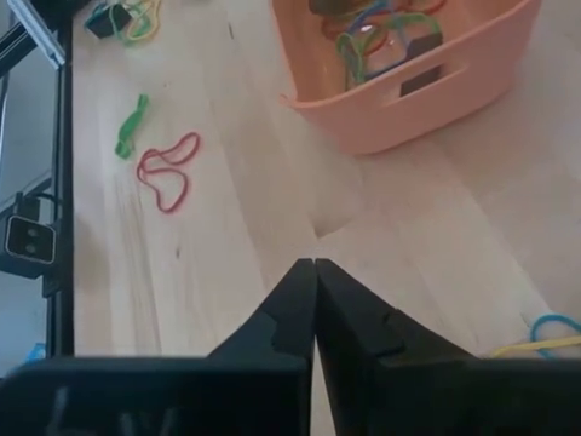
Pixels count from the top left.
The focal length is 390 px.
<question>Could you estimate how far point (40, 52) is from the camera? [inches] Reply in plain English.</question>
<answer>It's about 23.4 inches away.</answer>
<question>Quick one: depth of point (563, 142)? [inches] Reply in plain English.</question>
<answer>Somewhere near 8.5 inches.</answer>
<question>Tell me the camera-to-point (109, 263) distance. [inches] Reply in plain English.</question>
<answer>It's roughly 13.5 inches from the lens.</answer>
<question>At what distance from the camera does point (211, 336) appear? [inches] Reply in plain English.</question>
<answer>Roughly 10.6 inches from the viewpoint.</answer>
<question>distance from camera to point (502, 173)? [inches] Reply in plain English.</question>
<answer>It's roughly 8.9 inches from the lens.</answer>
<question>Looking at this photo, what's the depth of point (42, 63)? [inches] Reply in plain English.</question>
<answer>Approximately 22.8 inches.</answer>
